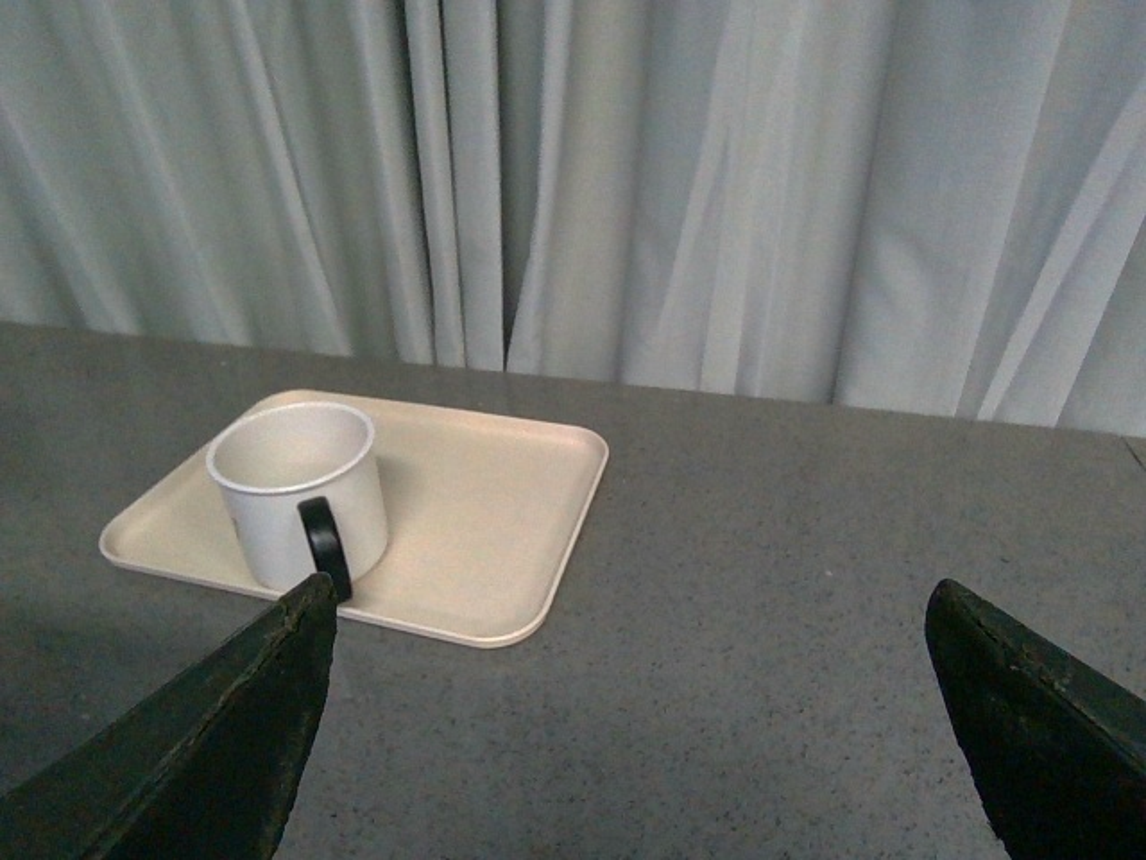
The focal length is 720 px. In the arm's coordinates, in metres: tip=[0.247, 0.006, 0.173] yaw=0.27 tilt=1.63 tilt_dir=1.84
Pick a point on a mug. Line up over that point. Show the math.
Mug: at (292, 466)
Where the gripper would land: below the picture
Error right in the picture ≈ -0.187 m
Error up in the picture ≈ 0.312 m
Picture right, in the arm's axes = (cos(yaw), sin(yaw)) = (cos(0.27), sin(0.27)) = (0.964, 0.267)
Picture up, in the arm's axes = (-sin(yaw), cos(yaw)) = (-0.267, 0.964)
Move = error right · picture right + error up · picture up = -0.187 · (0.964, 0.267) + 0.312 · (-0.267, 0.964) = (-0.264, 0.251) m
New position = tip + move = (0.247, 0.006) + (-0.264, 0.251) = (-0.017, 0.257) m
Length of the move = √((-0.264)² + 0.251²) = 0.364 m
Already lined up (within 0.02 m)? 0.364 ≥ 0.02, so no
